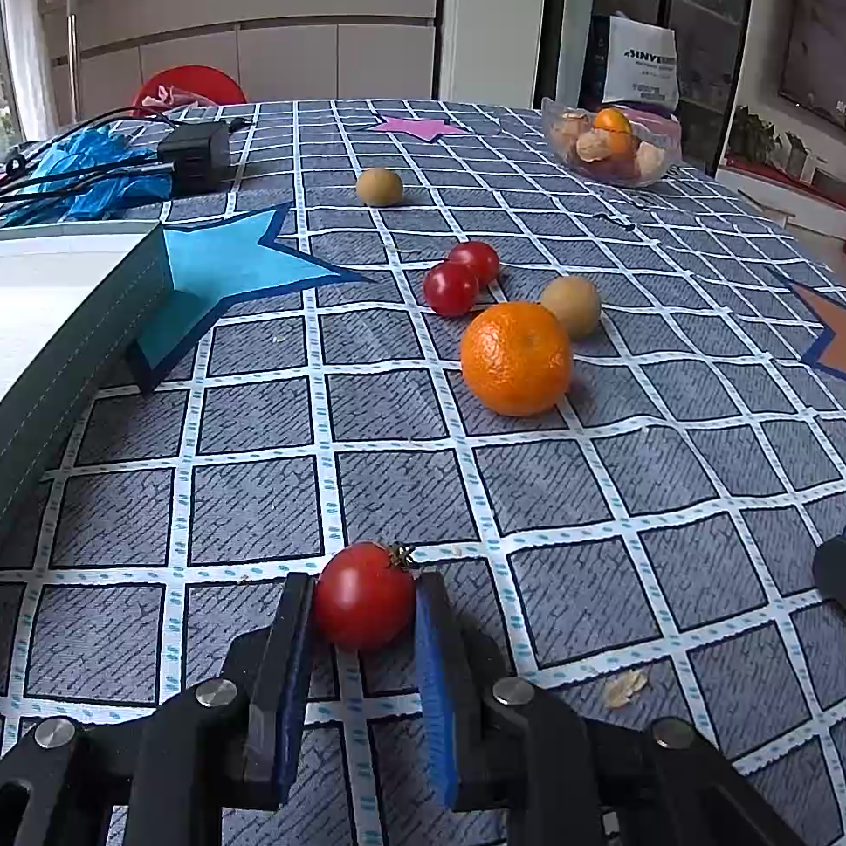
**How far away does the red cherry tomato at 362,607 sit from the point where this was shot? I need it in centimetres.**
~10.9 cm.

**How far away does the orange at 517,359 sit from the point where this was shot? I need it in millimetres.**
~155 mm.

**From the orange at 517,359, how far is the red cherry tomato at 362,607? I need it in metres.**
~0.089 m.

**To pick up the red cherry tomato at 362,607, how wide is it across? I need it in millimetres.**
~21 mm.

